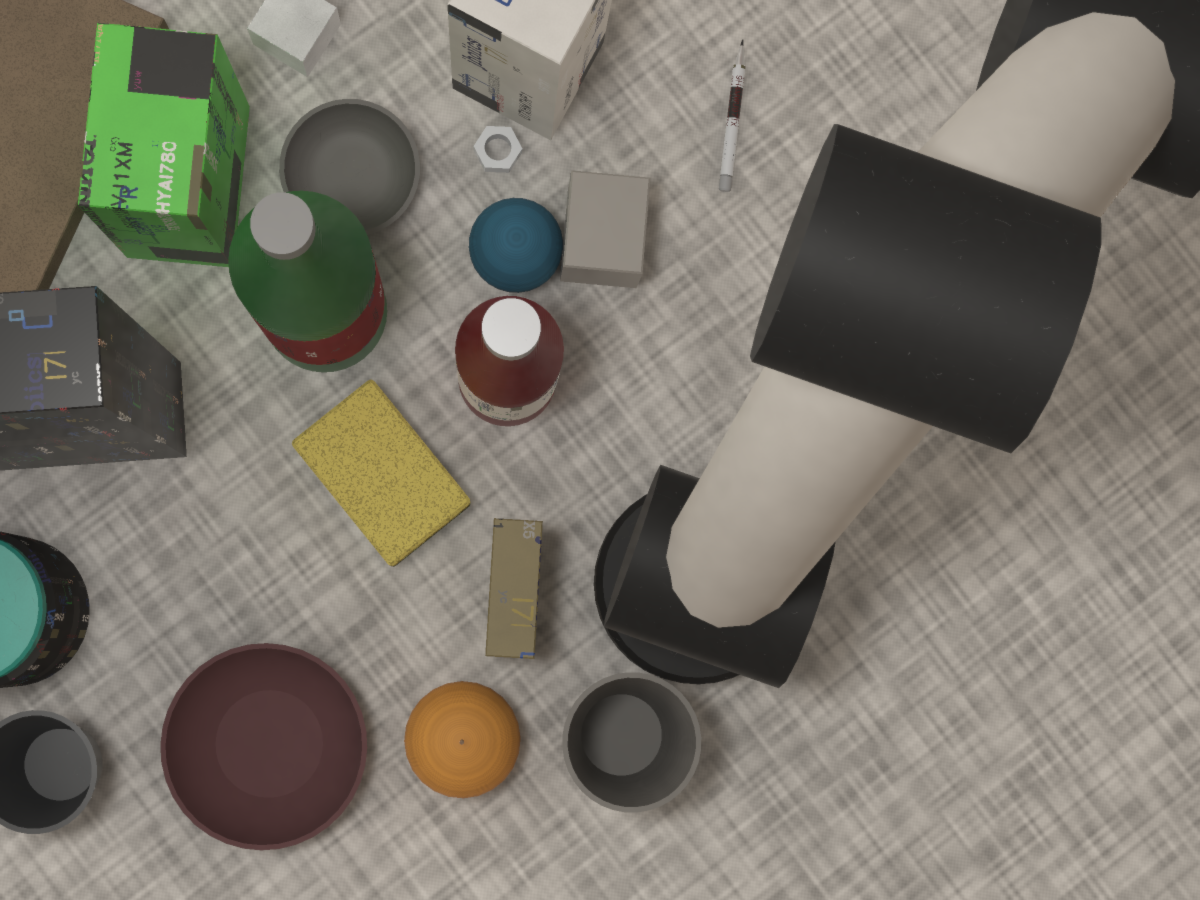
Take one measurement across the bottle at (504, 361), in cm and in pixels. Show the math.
True size ≈ 5.8 cm
Edge pixels: (456, 361), (562, 361)
Size in pixels = 562 − 456 = 106 px
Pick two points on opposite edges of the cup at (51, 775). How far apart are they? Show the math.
True size ≈ 6.6 cm
Edge pixels: (51, 712), (51, 830)
Size in pixels = 830 − 712 = 118 px
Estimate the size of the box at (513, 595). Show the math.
True size ≈ 7.7 cm
Edge pixels: (509, 657), (518, 520)
Size in pixels = √((518 − 509)² + (657 − 520)²) = 137 px
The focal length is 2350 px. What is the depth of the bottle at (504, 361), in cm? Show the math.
Distance from the camera = focal length × true size / size in pixels = 2350 × 5.8 / 106 = 128.6 cm
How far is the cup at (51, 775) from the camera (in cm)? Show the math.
Distance from the camera = focal length × true size / size in pixels = 2350 × 6.6 / 118 = 131.4 cm
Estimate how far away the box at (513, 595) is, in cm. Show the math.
Distance from the camera = focal length × true size / size in pixels = 2350 × 7.7 / 137 = 132.1 cm
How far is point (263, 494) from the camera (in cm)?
141.8
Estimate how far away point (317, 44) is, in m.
1.413
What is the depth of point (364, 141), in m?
1.435
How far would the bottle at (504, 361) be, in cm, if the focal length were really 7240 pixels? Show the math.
Distance from the camera = focal length × true size / size in pixels = 7240 × 5.8 / 106 = 396.2 cm
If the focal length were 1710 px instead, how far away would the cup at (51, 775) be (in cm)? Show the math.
Distance from the camera = focal length × true size / size in pixels = 1710 × 6.6 / 118 = 95.6 cm
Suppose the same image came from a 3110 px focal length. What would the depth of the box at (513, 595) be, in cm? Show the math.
Distance from the camera = focal length × true size / size in pixels = 3110 × 7.7 / 137 = 174.8 cm
